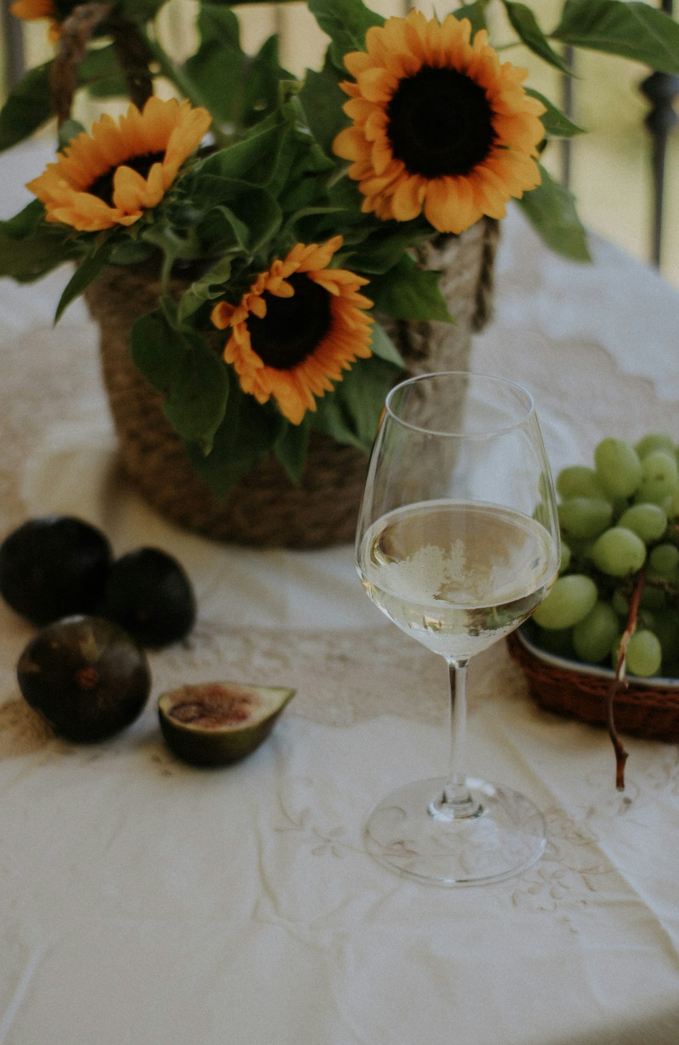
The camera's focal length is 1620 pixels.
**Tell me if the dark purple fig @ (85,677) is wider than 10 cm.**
no

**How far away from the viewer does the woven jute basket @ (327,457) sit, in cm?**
about 82.7 cm

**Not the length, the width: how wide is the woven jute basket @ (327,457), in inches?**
about 8.1 in

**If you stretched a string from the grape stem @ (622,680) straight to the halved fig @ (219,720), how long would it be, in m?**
about 0.173 m

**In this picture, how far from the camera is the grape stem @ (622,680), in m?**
about 0.687 m

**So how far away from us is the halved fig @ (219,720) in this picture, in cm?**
about 69.7 cm

